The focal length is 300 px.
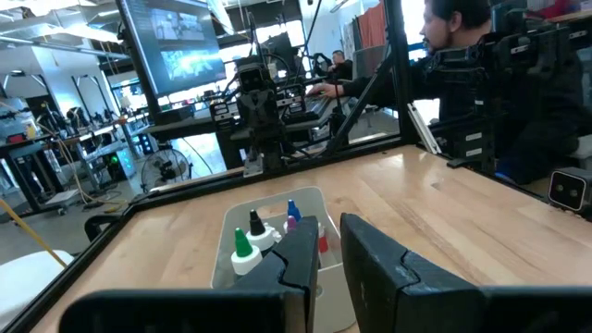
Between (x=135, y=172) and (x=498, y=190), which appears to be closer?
(x=498, y=190)

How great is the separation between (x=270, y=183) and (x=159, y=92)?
71.7 centimetres

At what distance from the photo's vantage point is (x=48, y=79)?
424.0 centimetres

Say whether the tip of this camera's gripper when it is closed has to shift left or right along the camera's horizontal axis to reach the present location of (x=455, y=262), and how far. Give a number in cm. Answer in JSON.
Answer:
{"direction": "right", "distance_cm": 17.3}

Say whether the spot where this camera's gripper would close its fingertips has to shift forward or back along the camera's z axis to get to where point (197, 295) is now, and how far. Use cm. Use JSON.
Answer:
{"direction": "back", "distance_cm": 7.4}

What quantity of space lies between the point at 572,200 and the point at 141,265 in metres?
0.633

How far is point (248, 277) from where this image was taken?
0.207 ft

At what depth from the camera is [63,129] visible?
3.912 meters

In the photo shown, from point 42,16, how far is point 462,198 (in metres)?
5.928

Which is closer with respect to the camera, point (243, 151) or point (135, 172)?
point (243, 151)

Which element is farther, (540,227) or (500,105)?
(500,105)

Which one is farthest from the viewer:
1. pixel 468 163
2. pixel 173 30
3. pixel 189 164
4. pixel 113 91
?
pixel 113 91

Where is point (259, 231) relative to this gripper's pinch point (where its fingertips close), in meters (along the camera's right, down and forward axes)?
(-0.050, 0.044, 0.199)

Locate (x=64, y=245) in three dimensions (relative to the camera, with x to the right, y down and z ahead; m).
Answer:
(-2.162, 0.699, 2.739)

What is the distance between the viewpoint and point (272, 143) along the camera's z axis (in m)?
0.760

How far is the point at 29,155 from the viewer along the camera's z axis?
367.6 cm

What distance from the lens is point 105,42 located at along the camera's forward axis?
465.7cm

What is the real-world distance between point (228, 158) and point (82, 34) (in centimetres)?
490.1

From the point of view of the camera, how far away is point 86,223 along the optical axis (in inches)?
26.19

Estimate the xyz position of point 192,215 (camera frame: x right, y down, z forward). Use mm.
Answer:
(-231, 99, 655)

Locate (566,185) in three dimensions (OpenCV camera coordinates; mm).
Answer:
(340, 20, 375)

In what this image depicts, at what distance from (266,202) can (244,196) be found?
269 millimetres

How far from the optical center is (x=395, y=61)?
2.383ft

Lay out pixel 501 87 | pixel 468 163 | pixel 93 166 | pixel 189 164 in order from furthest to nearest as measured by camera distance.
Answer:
pixel 93 166
pixel 189 164
pixel 501 87
pixel 468 163

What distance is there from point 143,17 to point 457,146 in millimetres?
1151

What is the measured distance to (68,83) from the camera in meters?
4.438

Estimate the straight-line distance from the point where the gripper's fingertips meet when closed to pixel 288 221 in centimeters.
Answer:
16.8
